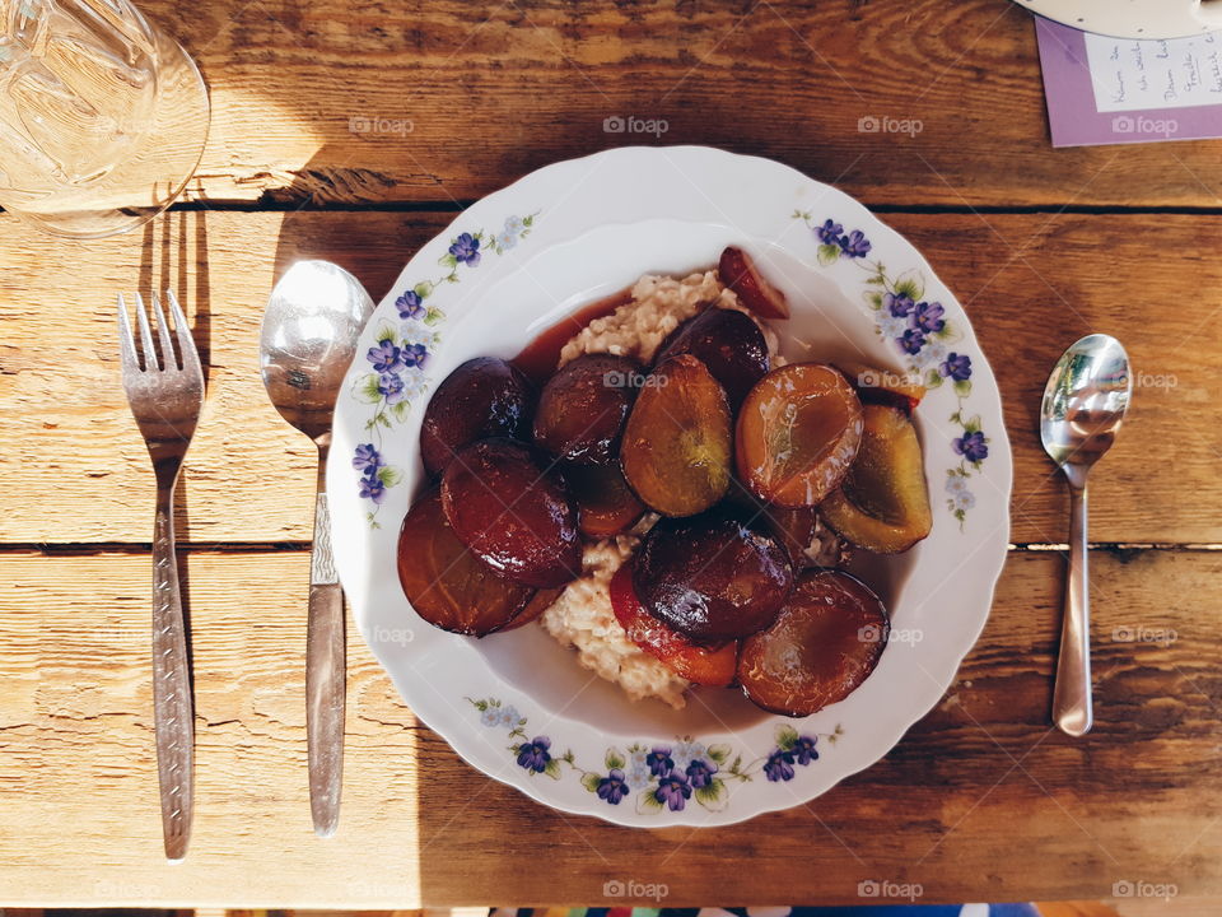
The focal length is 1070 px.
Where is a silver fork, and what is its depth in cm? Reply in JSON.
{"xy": [168, 447], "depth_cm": 39.0}
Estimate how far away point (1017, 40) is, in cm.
40.6
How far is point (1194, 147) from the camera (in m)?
0.40
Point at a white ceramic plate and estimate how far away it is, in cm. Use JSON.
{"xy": [546, 284], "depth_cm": 37.9}
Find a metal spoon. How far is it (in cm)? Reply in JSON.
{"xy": [306, 404], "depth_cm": 38.4}
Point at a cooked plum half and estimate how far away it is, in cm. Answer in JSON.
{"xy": [679, 438], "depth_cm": 33.4}
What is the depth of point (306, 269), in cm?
38.6
